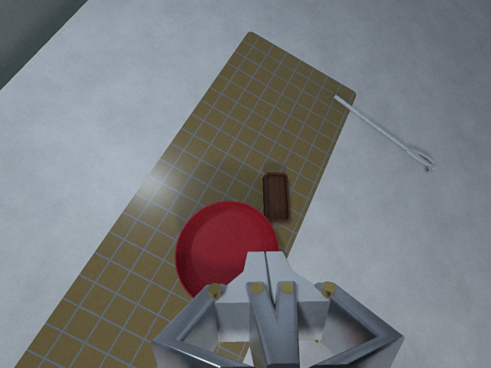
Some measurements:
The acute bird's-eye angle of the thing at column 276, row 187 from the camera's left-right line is 89°.
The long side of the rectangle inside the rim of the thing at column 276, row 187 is 0.065 meters.
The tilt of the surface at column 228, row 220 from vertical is 90°.
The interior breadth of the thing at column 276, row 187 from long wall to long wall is 0.030 meters.
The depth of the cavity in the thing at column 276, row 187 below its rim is 0.008 meters.
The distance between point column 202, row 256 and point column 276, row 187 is 0.139 meters.
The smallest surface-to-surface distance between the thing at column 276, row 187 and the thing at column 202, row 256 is 0.013 meters.
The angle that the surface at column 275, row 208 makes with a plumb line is 90°.
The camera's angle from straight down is 16°.
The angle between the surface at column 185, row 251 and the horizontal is 53°.
